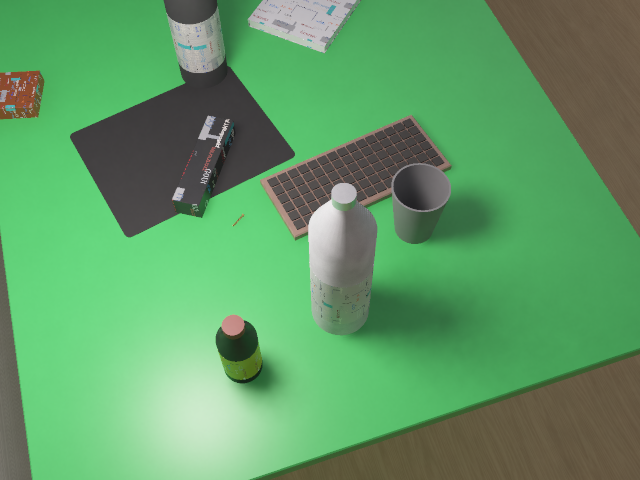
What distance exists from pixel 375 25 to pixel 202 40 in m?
0.369

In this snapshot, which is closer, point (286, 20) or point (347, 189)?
point (347, 189)

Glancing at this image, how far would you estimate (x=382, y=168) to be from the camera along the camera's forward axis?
1.263 meters

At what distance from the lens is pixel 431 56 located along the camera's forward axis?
142.1 cm

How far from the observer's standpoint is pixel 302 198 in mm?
1232

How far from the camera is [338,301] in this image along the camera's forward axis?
1.026 meters

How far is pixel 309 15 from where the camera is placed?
1.456m

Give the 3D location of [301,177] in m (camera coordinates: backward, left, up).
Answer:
(-1.255, 0.031, 0.105)

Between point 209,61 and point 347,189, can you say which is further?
point 209,61

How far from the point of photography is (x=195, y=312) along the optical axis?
3.756 feet

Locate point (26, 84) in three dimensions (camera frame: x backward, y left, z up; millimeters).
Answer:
(-1353, 533, 282)

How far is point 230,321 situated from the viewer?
98.3 centimetres

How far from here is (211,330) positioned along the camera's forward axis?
112.9 cm

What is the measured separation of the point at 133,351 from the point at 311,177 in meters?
0.405

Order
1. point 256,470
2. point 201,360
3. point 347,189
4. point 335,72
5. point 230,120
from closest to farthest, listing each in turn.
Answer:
point 347,189, point 256,470, point 201,360, point 230,120, point 335,72

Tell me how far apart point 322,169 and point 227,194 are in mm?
166

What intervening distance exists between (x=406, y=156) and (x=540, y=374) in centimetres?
42.5
